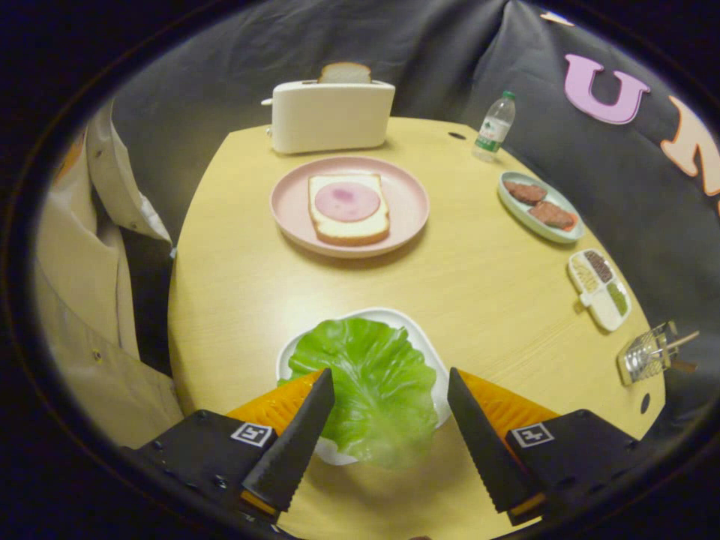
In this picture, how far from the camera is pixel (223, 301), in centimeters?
That's 22.7 cm.
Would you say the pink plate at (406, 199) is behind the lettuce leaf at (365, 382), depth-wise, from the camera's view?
Yes.
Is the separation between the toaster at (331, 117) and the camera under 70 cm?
Yes.
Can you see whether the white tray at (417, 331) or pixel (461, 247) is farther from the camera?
It's pixel (461, 247).
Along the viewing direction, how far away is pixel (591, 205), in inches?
The depth is 16.3 in.
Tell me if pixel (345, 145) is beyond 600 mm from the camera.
No.
